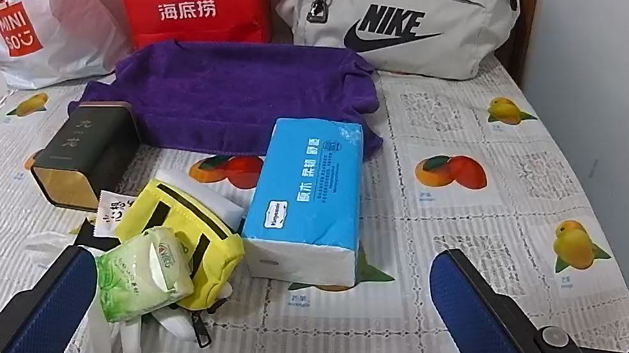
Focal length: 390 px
### Say someone nudges the yellow pouch straight toward the middle of the picture. Would it slide left or right?
right

### If the image were rotated by two quarter turns, would the yellow pouch sit on the left or right?
right

### Someone mistakenly called the smaller of these two the bigger one. Which did they call bigger, the blue tissue pack or the grey Nike bag at 417,9?
the blue tissue pack

